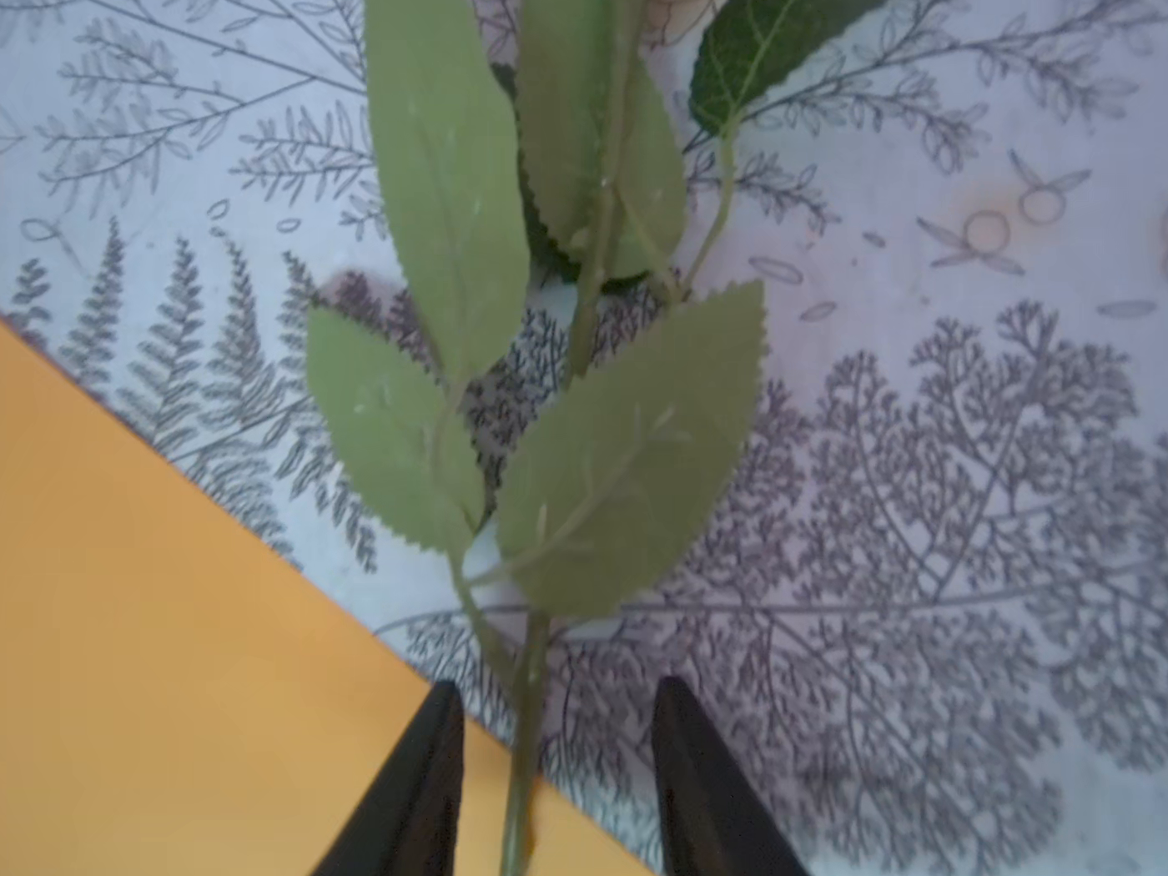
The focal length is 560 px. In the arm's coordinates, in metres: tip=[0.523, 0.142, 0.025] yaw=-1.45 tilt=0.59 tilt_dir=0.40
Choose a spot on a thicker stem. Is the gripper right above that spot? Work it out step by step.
Thicker stem: pixel (536, 642)
Where the gripper would land: (559, 696)
Offset right in the image ~ -0.004 m
Offset up in the image ~ 0.010 m
Image right, in the arm's axes = (cos(yaw), sin(yaw)) = (cos(-1.45), sin(-1.45)) = (0.121, -0.993)
Image up, in the arm's axes = (-sin(yaw), cos(yaw)) = (0.993, 0.121)
Move = offset right * image right + offset up * image up = -0.004 * (0.121, -0.993) + 0.010 * (0.993, 0.121) = (0.009, 0.005) m
Goal = tip + move = (0.523, 0.142) + (0.009, 0.005) = (0.532, 0.147) m
Distance to move = sqrt(0.009**2 + 0.005**2) = 0.010 m
Lined up (within 0.02 m)? 0.010 < 0.02, so yes
